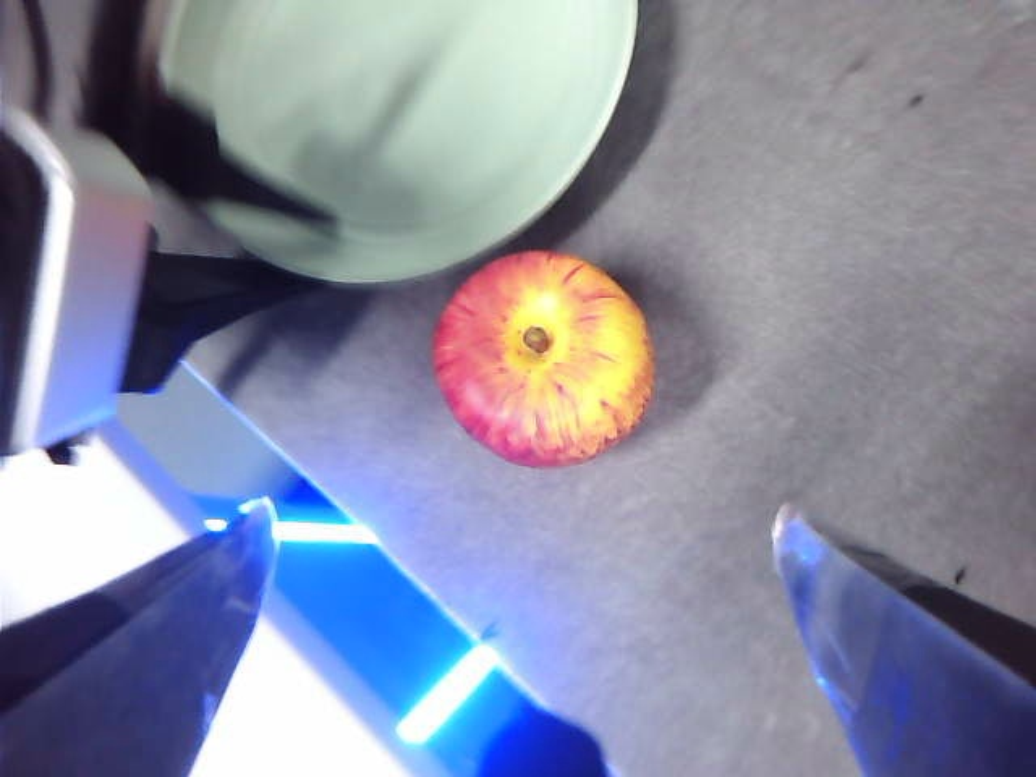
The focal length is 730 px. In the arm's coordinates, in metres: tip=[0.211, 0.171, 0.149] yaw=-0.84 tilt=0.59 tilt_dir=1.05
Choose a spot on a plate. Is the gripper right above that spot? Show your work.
Plate: at (437, 122)
Going straight down, the gripper lands at: (604, 525)
Gap right in the image ≈ -0.068 m
Gap up in the image ≈ 0.163 m
Image right, in the arm's axes = (cos(yaw), sin(yaw)) = (cos(-0.84), sin(-0.84)) = (0.667, -0.745)
Image up, in the arm's axes = (-sin(yaw), cos(yaw)) = (0.745, 0.667)
Move = gap right × image right + gap up × image up = -0.068 × (0.667, -0.745) + 0.163 × (0.745, 0.667) = (0.076, 0.159) m
New position = tip + move = (0.211, 0.171) + (0.076, 0.159) = (0.287, 0.330) m
Distance to move = √(0.076² + 0.159²) = 0.176 m
Lined up (within 0.02 m)? 0.176 ≥ 0.02, so no
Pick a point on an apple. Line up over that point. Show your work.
Apple: at (541, 352)
Going straight down, the gripper lands at: (604, 525)
Gap right in the image ≈ -0.013 m
Gap up in the image ≈ 0.052 m
Image right, in the arm's axes = (cos(yaw), sin(yaw)) = (cos(-0.84), sin(-0.84)) = (0.667, -0.745)
Image up, in the arm's axes = (-sin(yaw), cos(yaw)) = (0.745, 0.667)
Move = gap right × image right + gap up × image up = -0.013 × (0.667, -0.745) + 0.052 × (0.745, 0.667) = (0.030, 0.044) m
New position = tip + move = (0.211, 0.171) + (0.030, 0.044) = (0.241, 0.215) m
Distance to move = √(0.030² + 0.044²) = 0.053 m
Lined up before the move (within 0.02 m)? 0.053 ≥ 0.02, so no
